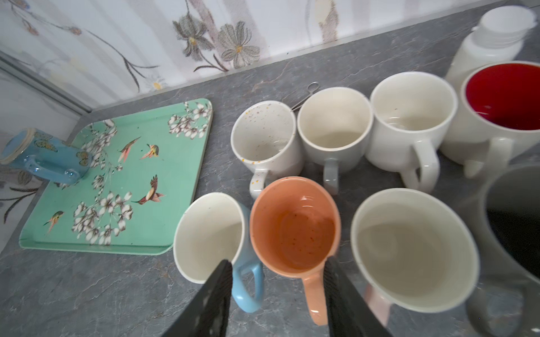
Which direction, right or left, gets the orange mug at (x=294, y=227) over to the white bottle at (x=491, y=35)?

Right.

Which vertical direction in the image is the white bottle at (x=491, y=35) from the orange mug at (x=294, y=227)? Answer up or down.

Up.

